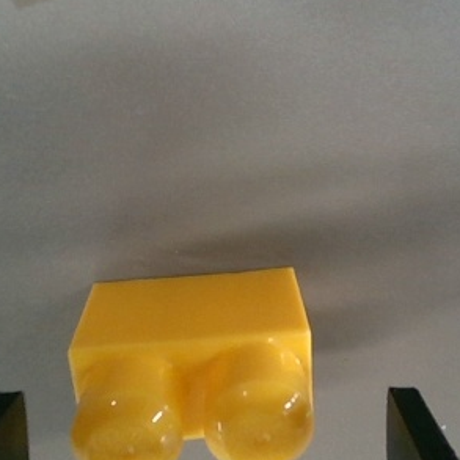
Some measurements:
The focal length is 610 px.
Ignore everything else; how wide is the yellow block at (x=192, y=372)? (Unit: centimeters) Around 6 cm
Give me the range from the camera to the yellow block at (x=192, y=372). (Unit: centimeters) Around 16 cm
